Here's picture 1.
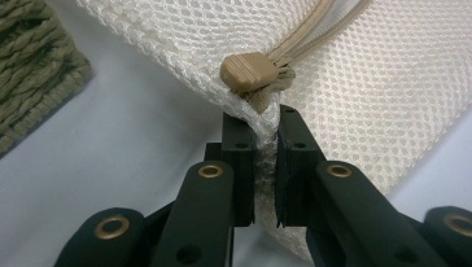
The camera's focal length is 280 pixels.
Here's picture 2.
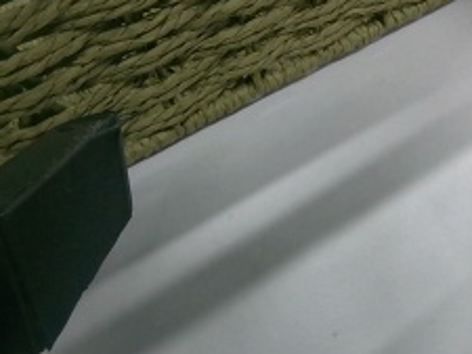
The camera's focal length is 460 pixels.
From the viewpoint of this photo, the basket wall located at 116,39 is 0.112 meters away.
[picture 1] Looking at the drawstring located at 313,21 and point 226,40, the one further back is the drawstring located at 313,21.
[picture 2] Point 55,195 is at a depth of 0.075 meters.
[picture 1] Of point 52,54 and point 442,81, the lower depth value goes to point 52,54.
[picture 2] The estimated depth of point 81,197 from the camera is 0.081 meters.
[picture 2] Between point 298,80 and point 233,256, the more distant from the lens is point 298,80.
